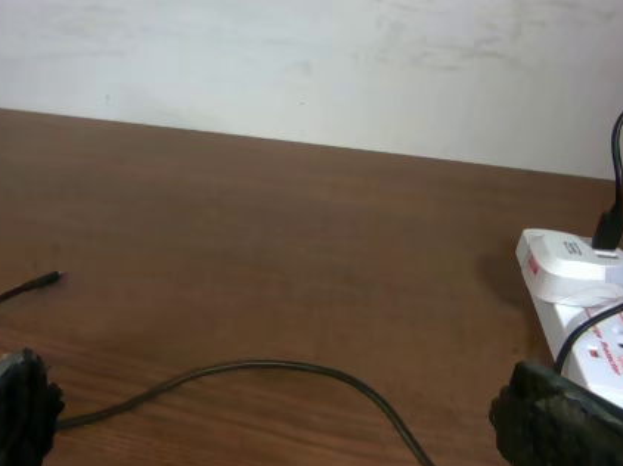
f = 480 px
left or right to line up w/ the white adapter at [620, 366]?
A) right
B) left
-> A
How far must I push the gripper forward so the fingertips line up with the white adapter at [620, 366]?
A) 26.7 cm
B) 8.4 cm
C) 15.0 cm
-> C
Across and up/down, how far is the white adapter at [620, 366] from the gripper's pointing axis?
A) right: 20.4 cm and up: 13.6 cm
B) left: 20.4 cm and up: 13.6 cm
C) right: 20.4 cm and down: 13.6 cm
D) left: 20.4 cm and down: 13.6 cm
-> C
